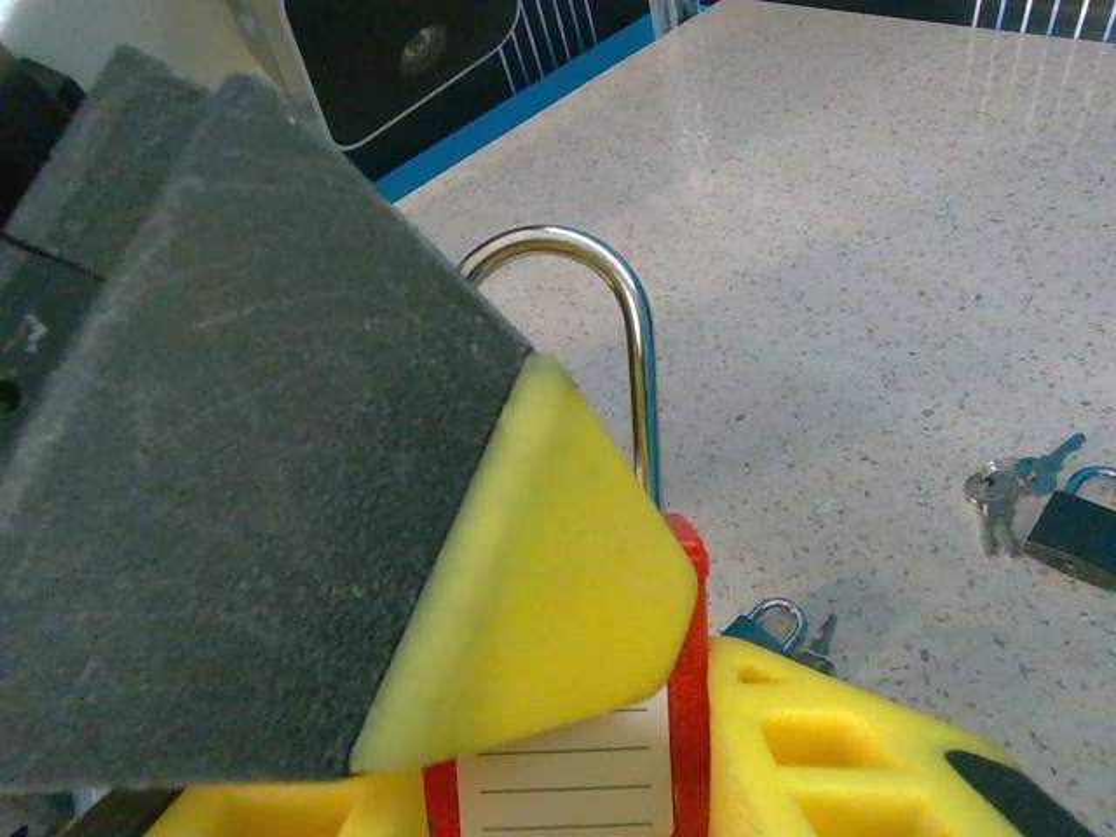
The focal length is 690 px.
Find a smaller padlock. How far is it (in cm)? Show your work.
Location: (750, 623)
Edge pixels: (745, 614), (806, 634)
Size in pixels = sqrt((806 - 745)**2 + (634 - 614)**2) = 64 px
Physical size ~ 2.4 cm
Depth = focal length * physical size / size in pixels = 690 * 2.4 / 64 = 25.9 cm
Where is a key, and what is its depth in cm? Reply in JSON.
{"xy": [994, 489], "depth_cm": 28.0}
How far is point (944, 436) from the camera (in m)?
0.306
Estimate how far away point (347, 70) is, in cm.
11.0
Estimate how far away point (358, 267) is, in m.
0.047
